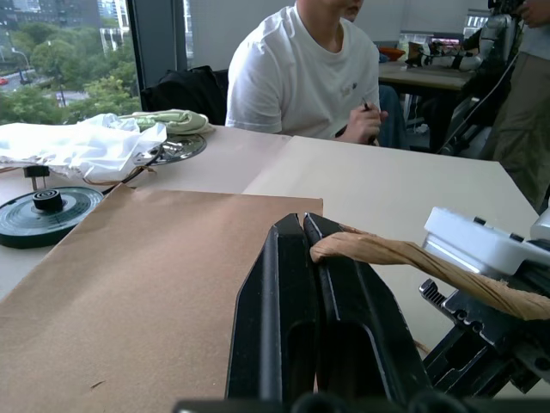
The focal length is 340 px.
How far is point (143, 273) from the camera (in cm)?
16.2
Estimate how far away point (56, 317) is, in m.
0.143
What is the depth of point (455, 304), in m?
0.143
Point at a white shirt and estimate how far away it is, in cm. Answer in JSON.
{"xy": [302, 69], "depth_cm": 80.5}
